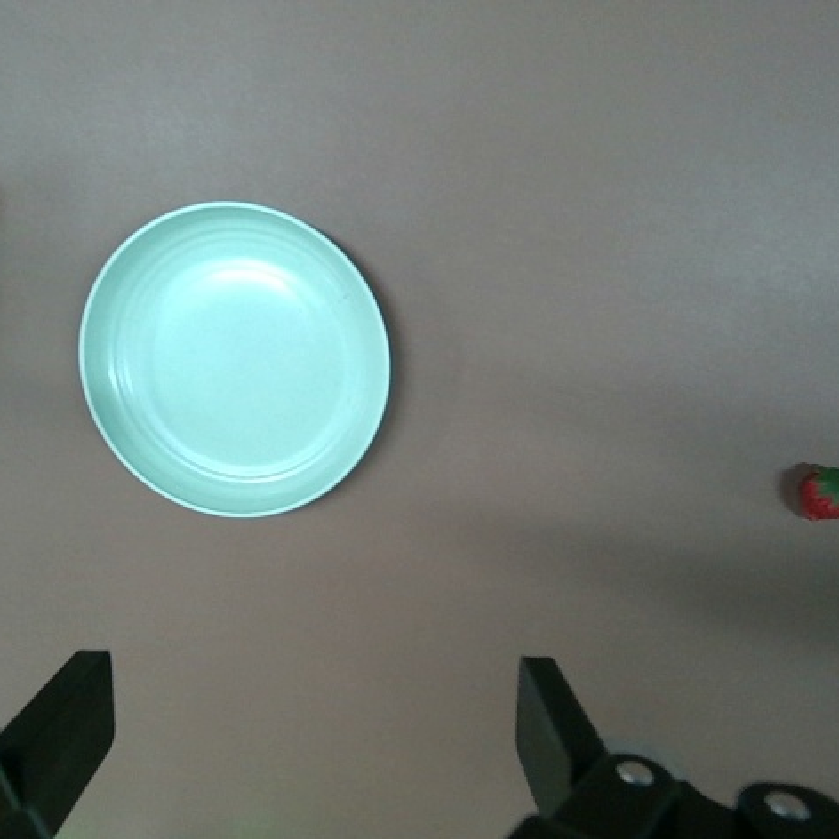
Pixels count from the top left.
**Question:** In which direction, left or right, would the mint-green plate at (x=233, y=354) need to slide to be horizontally centred in this wrist-camera image?
A) left B) right
**Answer:** B

**Question:** To be placed on the mint-green plate at (x=233, y=354), does the strawberry at (x=829, y=489) have to go down or up in the frame?
A) up B) down
**Answer:** A

**Question:** Determine if the strawberry at (x=829, y=489) sits right or left of the mint-green plate at (x=233, y=354) in the picture.
A) right B) left
**Answer:** A

